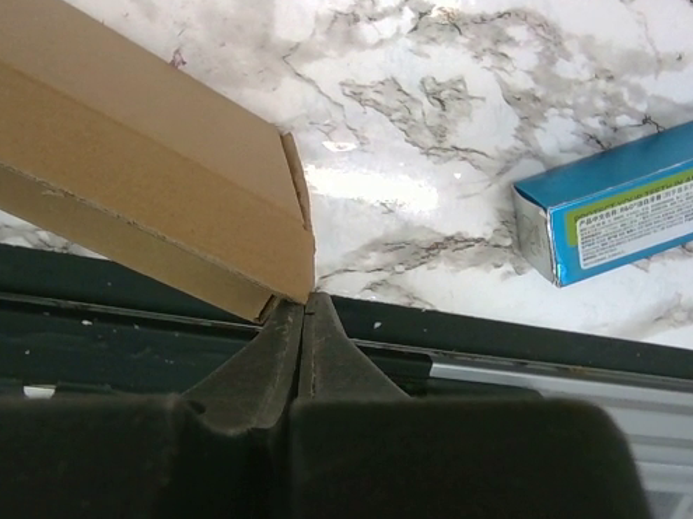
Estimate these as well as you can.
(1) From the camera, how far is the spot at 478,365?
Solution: Approx. 14.4 in
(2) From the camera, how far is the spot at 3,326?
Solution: Approx. 11.4 in
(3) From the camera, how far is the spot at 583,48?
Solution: Approx. 11.3 in
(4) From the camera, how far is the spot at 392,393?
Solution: Approx. 3.2 in
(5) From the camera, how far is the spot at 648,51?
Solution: Approx. 11.6 in
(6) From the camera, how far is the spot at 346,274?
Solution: Approx. 12.4 in
